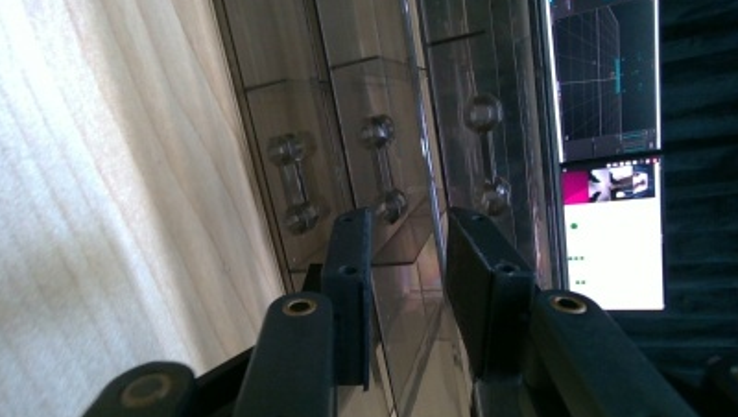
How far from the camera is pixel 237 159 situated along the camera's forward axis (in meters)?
0.146

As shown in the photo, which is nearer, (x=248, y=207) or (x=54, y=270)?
(x=54, y=270)

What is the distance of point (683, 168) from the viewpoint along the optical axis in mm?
1421

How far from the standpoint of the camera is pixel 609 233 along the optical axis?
1.521 metres

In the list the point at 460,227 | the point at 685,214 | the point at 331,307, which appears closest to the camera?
the point at 331,307

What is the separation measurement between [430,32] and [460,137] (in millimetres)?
33

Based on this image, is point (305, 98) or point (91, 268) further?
point (305, 98)

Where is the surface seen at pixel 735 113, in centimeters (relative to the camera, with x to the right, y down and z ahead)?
(123.3, -32.0, 132.3)

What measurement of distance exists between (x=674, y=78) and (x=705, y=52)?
0.107 meters

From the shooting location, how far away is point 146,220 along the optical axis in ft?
0.360

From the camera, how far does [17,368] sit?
0.263 ft

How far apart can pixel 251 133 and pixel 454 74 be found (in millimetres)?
76

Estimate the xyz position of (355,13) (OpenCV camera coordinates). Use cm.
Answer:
(-0.4, -6.2, 12.8)

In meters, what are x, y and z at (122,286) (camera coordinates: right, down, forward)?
(-0.062, 0.020, 0.102)

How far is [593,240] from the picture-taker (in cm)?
154.5

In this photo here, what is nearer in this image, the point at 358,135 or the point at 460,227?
the point at 460,227

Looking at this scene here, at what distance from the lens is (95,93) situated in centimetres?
10.0

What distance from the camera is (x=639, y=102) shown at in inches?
52.18

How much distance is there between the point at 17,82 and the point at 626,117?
5.269 feet

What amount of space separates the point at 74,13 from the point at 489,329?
11.8 centimetres

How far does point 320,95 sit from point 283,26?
0.026 metres

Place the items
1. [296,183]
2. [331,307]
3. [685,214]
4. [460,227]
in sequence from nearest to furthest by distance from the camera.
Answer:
[331,307], [460,227], [296,183], [685,214]

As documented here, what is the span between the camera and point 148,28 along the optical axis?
115 millimetres
